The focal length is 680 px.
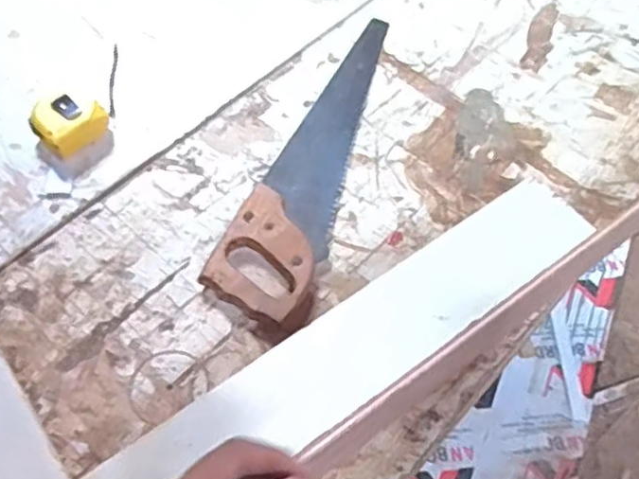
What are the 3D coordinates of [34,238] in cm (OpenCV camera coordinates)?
(-30.5, -0.2, 72.4)

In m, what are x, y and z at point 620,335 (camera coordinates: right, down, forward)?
(0.703, 0.224, 1.605)

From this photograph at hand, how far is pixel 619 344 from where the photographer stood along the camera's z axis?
1.586m

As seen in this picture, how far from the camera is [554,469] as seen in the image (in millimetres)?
1379

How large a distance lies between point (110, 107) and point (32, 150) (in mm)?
104

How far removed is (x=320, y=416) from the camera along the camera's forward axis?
536 mm

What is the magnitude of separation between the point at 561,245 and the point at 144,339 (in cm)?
40.5

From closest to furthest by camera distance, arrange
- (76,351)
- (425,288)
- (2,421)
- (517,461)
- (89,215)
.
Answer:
(2,421), (425,288), (76,351), (89,215), (517,461)

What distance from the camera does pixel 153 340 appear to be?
2.189 feet

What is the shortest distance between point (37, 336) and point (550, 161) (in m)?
0.600

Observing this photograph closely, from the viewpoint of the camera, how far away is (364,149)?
0.809 metres

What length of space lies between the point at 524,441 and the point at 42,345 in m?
1.069

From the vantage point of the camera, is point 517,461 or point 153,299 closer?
point 153,299

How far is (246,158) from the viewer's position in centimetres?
79.2

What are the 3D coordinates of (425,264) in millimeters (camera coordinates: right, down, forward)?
(94, 22, 608)

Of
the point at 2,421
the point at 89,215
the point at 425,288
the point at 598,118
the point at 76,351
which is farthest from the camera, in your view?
the point at 598,118

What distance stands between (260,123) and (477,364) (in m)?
0.378

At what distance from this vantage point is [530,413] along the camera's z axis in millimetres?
1446

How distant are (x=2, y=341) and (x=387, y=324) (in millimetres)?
376

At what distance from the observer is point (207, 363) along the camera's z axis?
66.0 centimetres

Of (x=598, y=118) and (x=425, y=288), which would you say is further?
(x=598, y=118)

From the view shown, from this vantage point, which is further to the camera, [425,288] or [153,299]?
[153,299]

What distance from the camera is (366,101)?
2.778 ft
